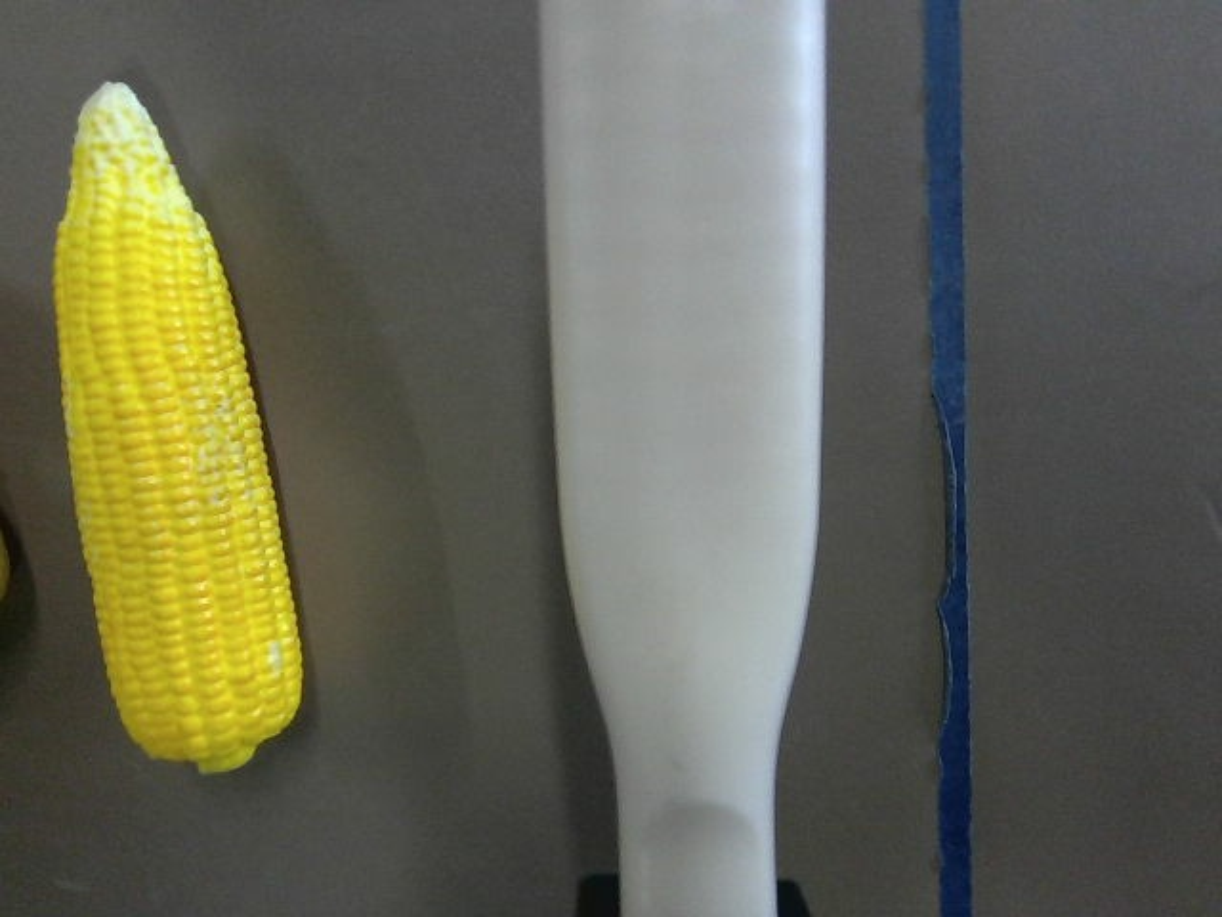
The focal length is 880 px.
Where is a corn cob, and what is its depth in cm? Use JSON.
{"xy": [172, 482], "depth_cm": 23.2}
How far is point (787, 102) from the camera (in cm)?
10.8
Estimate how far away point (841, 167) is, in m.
0.25
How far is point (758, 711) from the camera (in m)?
0.12
